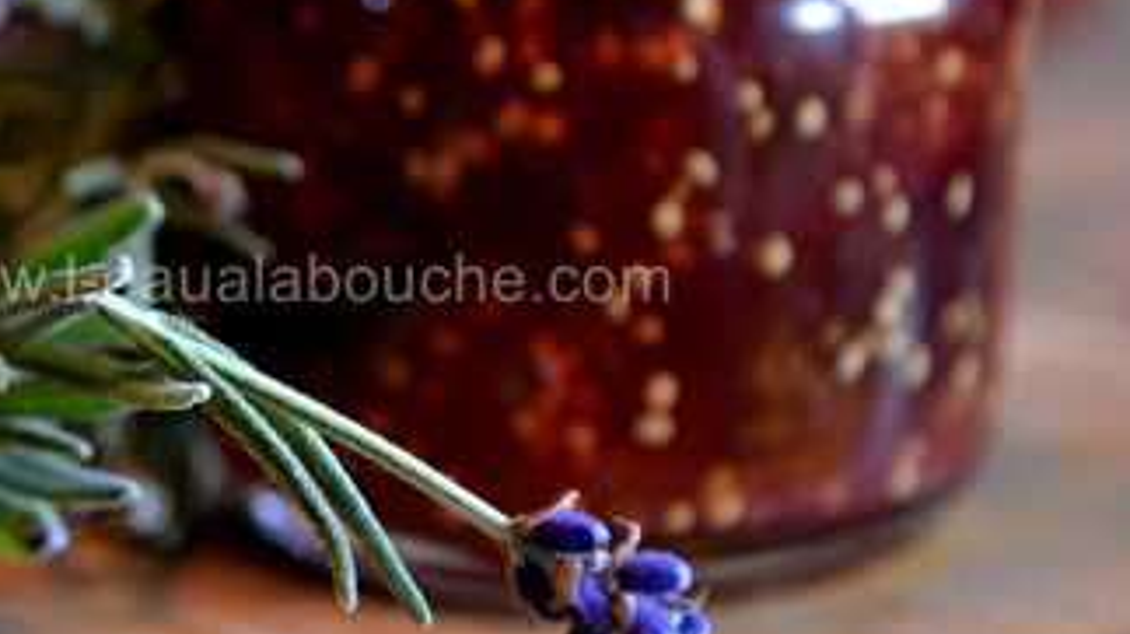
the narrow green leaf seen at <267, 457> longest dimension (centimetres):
3
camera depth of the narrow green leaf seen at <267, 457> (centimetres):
31
